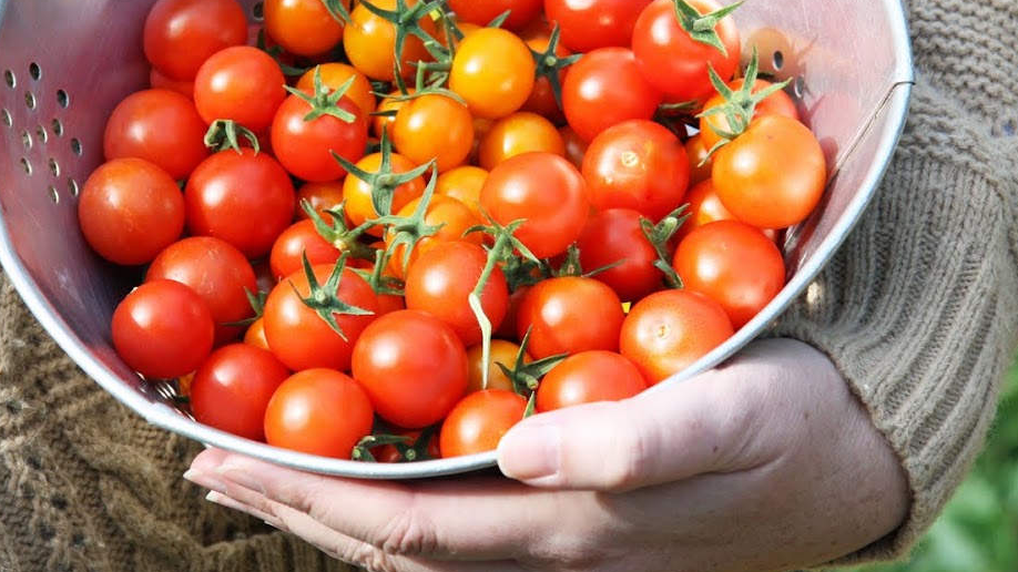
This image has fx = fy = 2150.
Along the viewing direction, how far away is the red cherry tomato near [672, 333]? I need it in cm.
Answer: Approx. 51.9 cm.
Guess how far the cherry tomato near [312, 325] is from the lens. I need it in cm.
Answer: Approx. 54.7 cm.
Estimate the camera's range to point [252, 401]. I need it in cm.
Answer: Approx. 54.1 cm.
